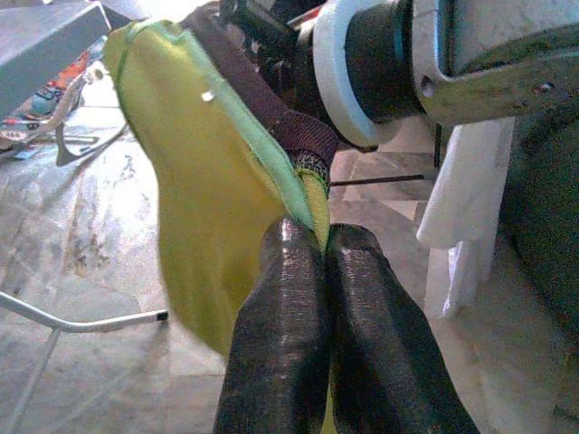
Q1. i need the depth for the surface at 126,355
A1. 886 mm

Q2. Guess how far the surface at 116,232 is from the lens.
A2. 1205 mm

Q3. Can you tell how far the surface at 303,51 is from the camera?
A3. 148 mm

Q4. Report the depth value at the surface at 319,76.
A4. 144 mm

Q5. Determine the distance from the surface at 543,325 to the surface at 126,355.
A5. 1014 mm

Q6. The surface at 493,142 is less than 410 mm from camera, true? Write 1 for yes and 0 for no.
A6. 0

